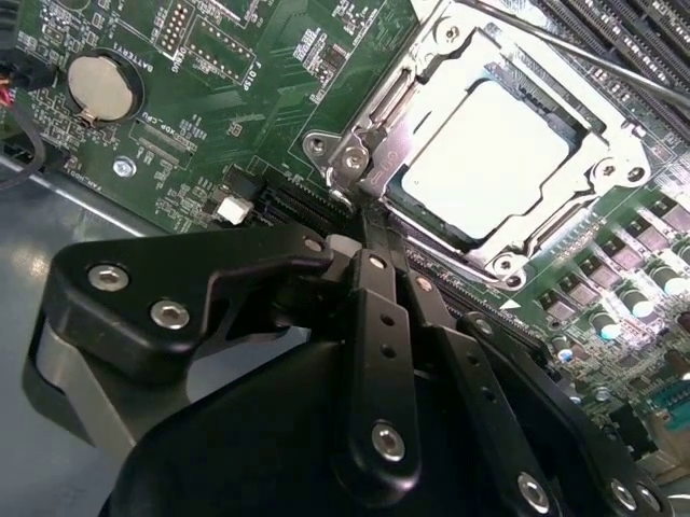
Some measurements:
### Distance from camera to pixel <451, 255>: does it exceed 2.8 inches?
yes

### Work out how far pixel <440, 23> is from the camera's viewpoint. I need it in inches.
4.7

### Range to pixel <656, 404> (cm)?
20.2

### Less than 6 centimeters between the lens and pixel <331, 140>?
no

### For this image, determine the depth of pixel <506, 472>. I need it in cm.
6.5

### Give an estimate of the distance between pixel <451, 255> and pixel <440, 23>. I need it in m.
0.080

